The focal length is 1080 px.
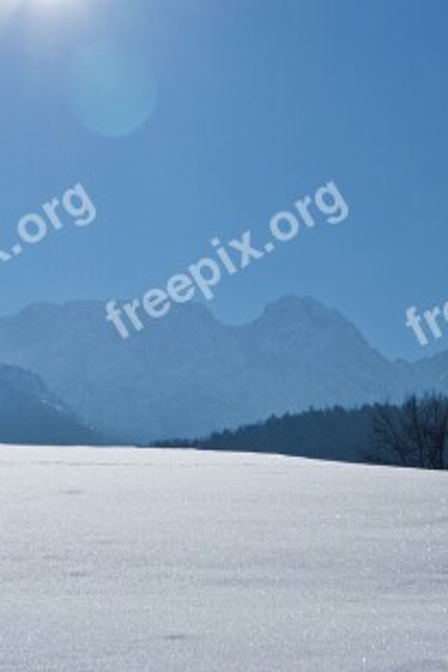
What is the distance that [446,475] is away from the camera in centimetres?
1545

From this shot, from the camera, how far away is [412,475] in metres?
15.6

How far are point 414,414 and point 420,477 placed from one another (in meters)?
36.7

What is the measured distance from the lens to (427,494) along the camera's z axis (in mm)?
11683

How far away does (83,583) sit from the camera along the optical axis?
6.19 m

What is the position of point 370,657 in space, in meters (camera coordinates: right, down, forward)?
(0.64, 1.40, 4.64)

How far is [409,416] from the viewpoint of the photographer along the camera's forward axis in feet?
179

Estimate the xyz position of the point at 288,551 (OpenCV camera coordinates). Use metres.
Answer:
(0.45, 1.51, 7.52)

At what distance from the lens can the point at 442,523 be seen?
30.0ft

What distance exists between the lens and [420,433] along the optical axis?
168 feet

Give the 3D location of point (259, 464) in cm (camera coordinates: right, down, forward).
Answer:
(64, 229, 1910)

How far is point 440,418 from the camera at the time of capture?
5751 centimetres

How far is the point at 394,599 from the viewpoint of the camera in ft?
19.5
